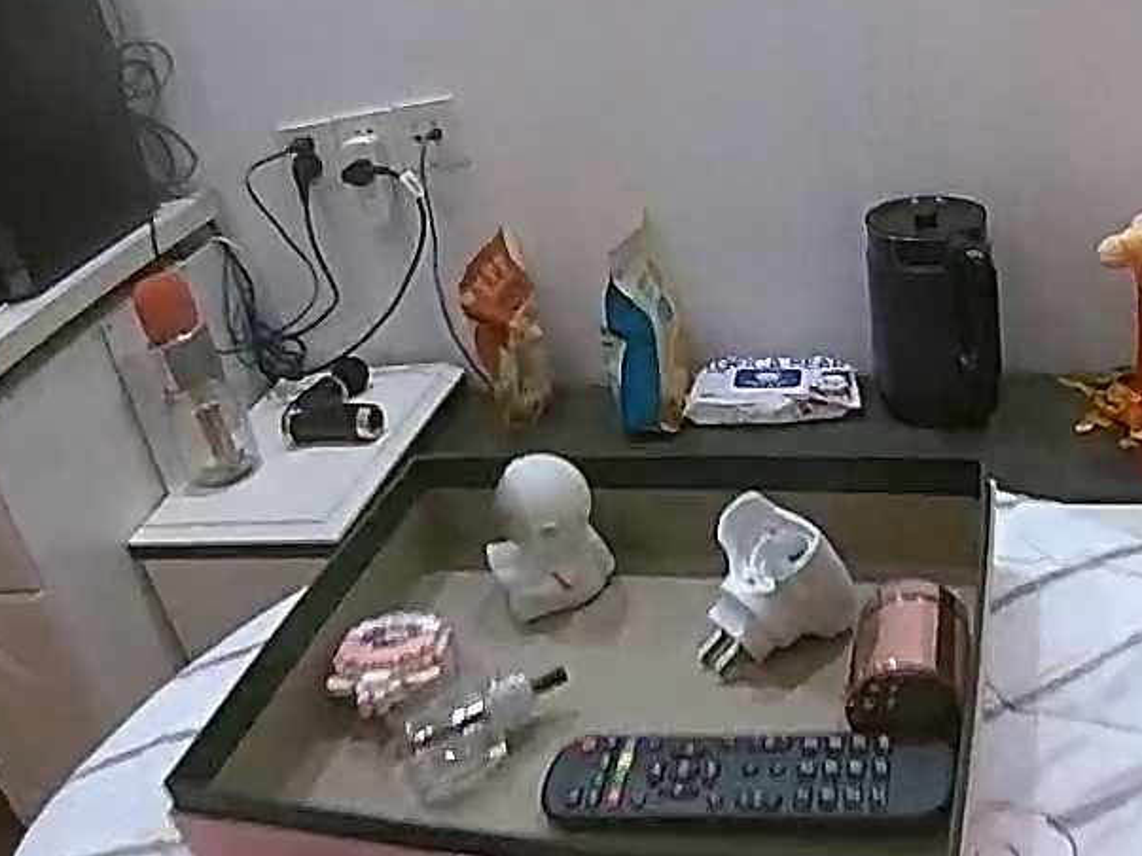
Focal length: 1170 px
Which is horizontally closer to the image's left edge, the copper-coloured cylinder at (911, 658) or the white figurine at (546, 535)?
The white figurine

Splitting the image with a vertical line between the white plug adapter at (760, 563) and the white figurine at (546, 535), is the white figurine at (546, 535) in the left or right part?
Left

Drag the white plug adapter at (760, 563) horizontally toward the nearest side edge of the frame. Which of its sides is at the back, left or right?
Left

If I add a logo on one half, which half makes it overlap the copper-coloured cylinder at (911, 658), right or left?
Right

